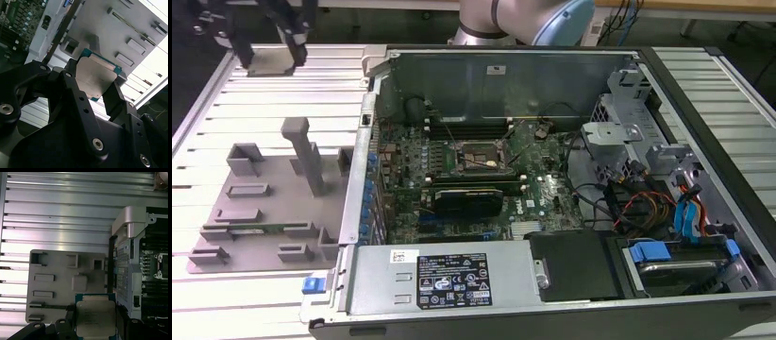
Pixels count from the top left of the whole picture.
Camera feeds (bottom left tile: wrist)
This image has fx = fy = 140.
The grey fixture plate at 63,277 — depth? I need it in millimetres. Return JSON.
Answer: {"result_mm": 396}
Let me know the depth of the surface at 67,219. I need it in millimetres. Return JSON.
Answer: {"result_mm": 415}
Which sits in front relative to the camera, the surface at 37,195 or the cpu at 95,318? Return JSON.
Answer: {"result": "cpu at 95,318"}
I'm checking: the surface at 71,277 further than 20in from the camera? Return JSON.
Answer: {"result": false}
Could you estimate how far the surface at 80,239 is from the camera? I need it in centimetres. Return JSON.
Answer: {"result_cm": 41.0}
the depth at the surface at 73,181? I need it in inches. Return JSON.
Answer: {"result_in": 16.7}
